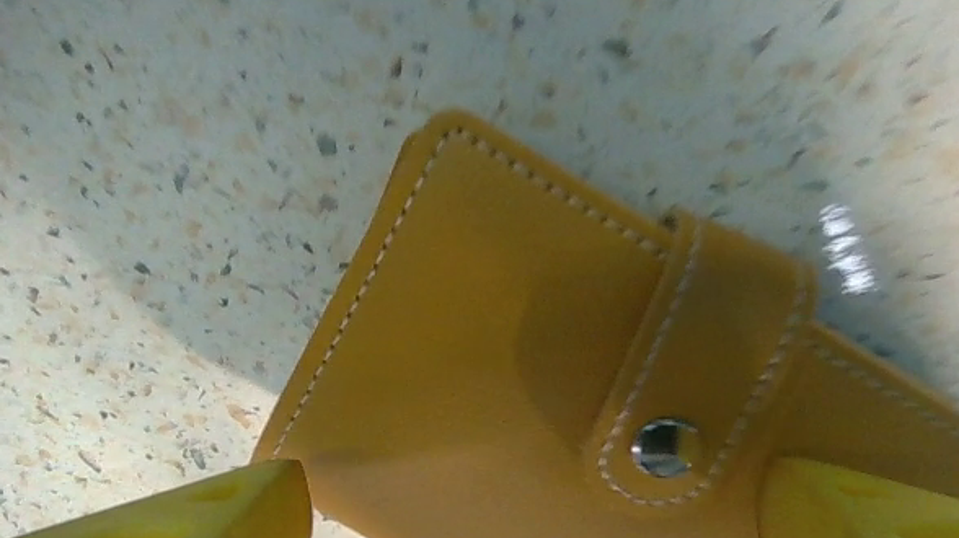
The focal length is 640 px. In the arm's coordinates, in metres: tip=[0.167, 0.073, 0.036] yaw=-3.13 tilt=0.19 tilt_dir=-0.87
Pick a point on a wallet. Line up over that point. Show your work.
Wallet: pixel (539, 380)
Spot straight below the gripper: (537, 471)
Gap right in the image: about 0.000 m
Gap up in the image: about 0.016 m
Image right, in the arm's axes = (cos(yaw), sin(yaw)) = (cos(-3.13), sin(-3.13)) = (-1.000, -0.012)
Image up, in the arm's axes = (-sin(yaw), cos(yaw)) = (0.012, -1.000)
Move = gap right * image right + gap up * image up = 0.000 * (-1.000, -0.012) + 0.016 * (0.012, -1.000) = (0.000, -0.016) m
Target = tip + move = (0.167, 0.073) + (0.000, -0.016) = (0.167, 0.057) m
Distance to move = sqrt(0.000^2 + (-0.016)^2) = 0.016 m
Already lined up (within 0.02 m)? 0.016 < 0.02, so yes
